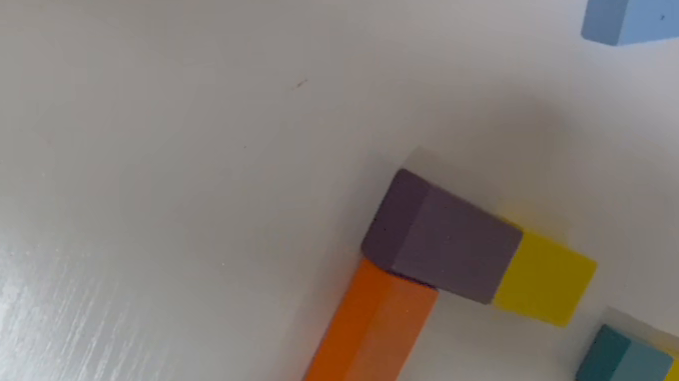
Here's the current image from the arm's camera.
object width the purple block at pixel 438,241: 3 cm.
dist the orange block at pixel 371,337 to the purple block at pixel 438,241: 4 cm.
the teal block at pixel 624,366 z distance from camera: 32 cm.
